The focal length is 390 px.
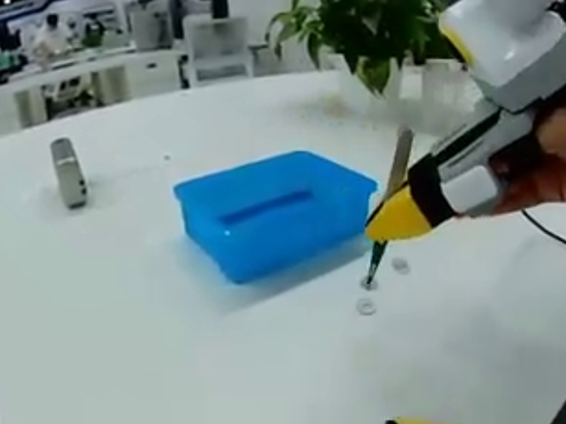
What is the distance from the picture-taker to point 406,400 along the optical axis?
0.22m

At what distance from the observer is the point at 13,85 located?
2.17 m

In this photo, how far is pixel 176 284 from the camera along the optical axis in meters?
0.32

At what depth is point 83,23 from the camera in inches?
171.80

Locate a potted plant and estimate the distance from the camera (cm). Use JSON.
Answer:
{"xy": [377, 21], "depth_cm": 60.9}

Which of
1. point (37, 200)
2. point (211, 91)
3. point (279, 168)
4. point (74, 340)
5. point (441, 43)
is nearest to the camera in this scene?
point (74, 340)

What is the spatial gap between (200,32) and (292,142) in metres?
2.53

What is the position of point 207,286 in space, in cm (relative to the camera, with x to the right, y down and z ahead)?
(-6.3, 6.3, 31.9)

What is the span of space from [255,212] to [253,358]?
196 mm

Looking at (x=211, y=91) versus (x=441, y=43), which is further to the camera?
(x=211, y=91)

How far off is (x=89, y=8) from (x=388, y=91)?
524.0 centimetres

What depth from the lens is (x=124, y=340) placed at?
10.27 inches

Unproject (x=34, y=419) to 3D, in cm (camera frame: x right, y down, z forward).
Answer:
(-15.5, 13.7, 18.8)

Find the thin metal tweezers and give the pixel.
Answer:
(377, 260)

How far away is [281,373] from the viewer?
0.24 meters

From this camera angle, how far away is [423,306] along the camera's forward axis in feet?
0.97

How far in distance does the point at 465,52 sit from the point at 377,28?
1.566ft

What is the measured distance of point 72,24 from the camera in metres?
4.29

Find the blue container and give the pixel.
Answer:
(275,211)

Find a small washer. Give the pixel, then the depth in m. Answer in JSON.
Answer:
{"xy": [365, 303], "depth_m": 0.303}
